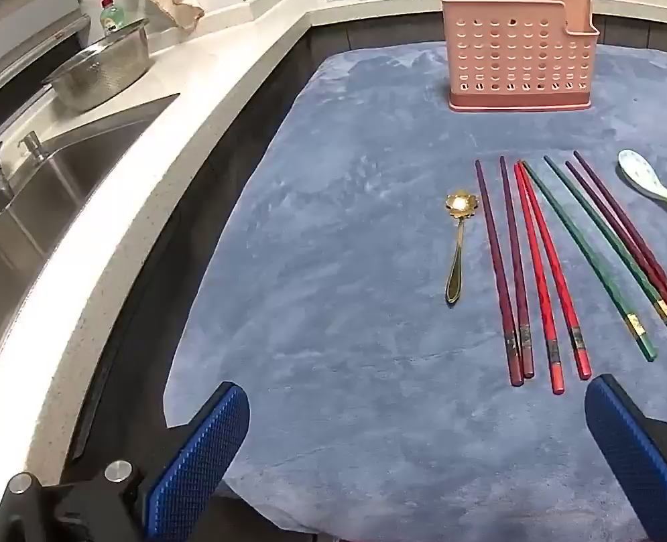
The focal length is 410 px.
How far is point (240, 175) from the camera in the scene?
59.8 centimetres

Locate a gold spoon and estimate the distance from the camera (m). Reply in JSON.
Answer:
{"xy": [456, 244], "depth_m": 0.335}

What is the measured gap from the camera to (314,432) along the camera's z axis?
26.6 centimetres

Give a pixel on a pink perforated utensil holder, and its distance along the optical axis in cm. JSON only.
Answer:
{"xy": [518, 53], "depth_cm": 38.7}

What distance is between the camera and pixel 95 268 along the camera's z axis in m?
0.332

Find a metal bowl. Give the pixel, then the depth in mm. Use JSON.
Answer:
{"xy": [101, 67], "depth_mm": 669}

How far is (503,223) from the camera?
335 mm

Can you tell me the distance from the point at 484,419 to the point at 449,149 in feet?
0.952

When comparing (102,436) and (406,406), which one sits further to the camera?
(102,436)

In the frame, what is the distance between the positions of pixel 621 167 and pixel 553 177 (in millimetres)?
73

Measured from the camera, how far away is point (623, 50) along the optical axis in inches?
20.19

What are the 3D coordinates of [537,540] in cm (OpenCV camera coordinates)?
(11.6, 17.0, 19.1)

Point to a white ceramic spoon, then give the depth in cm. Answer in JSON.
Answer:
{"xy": [652, 183], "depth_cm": 30.5}

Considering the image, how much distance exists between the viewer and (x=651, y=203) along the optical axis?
0.304m

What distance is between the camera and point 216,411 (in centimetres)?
9.8

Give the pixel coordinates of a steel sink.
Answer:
(4, 241)

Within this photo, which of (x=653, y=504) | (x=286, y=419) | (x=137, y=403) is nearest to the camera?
(x=653, y=504)

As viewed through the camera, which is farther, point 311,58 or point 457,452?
point 311,58

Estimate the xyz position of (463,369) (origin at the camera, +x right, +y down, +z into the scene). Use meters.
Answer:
(0.087, 0.068, 0.265)

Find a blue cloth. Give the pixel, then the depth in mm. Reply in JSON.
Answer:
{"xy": [346, 362], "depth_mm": 294}

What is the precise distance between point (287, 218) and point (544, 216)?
247 millimetres

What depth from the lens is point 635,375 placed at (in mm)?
219

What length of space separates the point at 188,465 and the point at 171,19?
104.7 centimetres
